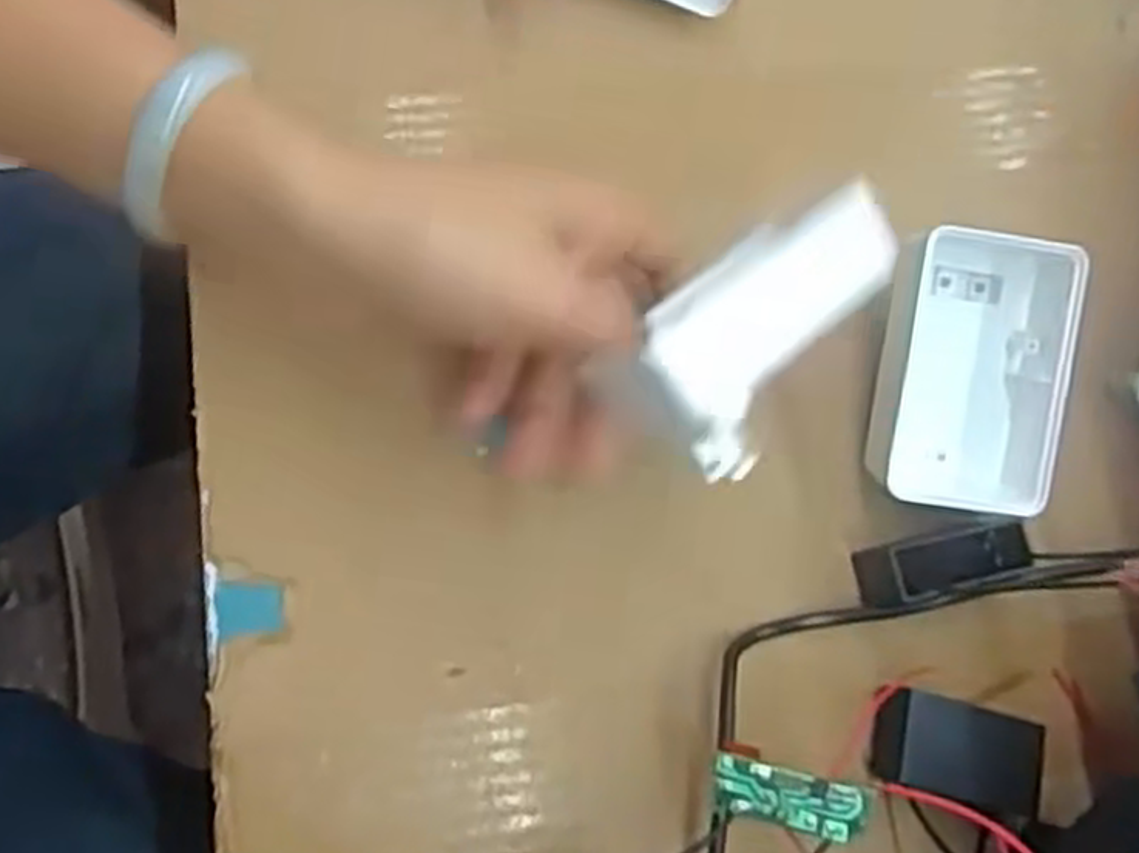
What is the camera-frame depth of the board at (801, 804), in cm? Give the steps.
Edge pixels: (712, 780), (867, 822)
Physical size parallel to the image plane ≈ 4.5 cm
Apparent size = √((867 − 712)² + (822 − 780)²) = 161 px
Focal length ≈ 1160 px
Depth = focal length × physical size ÷ apparent size = 1160 × 4.5 ÷ 161 = 32.4 cm
